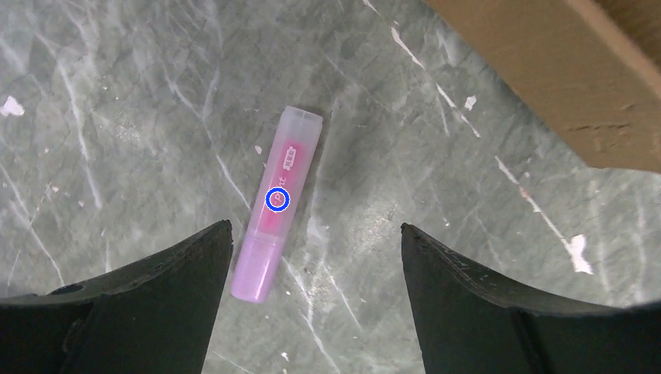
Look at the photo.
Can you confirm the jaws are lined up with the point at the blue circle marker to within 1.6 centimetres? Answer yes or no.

No.

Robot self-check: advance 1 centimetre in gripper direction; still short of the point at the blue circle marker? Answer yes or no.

Yes.

